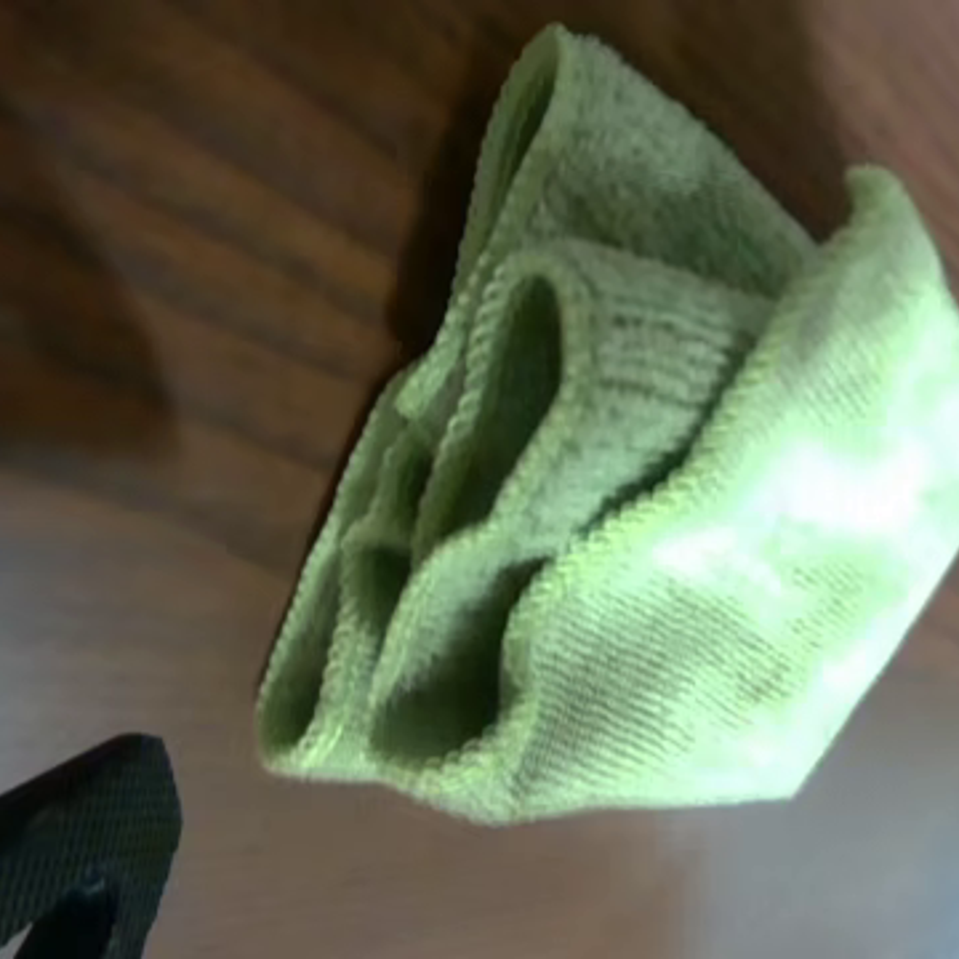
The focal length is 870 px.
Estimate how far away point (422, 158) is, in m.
0.12
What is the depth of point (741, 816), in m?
0.27
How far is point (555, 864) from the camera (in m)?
0.22
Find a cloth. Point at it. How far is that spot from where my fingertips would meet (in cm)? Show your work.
Where the fingertips would meet: at (565, 787), depth ≈ 9.5 cm
Cloth: at (683, 462), depth ≈ 12.1 cm
Forward = object depth - fingertip depth = 12.1 - 9.5 = 2.6 cm
Right of the fingertips ≈ 1.6 cm
Down from the fingertips ≈ -3.6 cm
Total distance = sqrt(forward^2 + right^2 + down^2) = sqrt(2.6^2 + 1.6^2 + (-3.6)^2) = 4.7 cm
